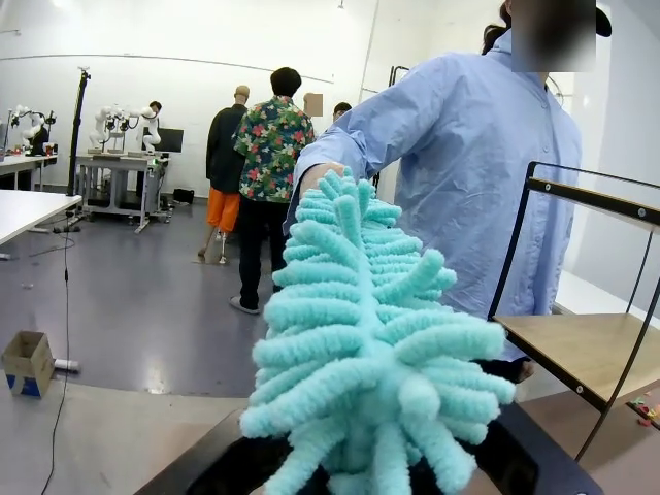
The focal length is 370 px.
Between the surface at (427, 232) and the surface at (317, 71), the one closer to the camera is the surface at (427, 232).
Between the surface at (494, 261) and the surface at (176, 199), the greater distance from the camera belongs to the surface at (176, 199).
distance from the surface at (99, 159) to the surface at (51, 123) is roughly 2.49 metres
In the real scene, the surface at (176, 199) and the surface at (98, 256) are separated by 2.87 metres, point to point.
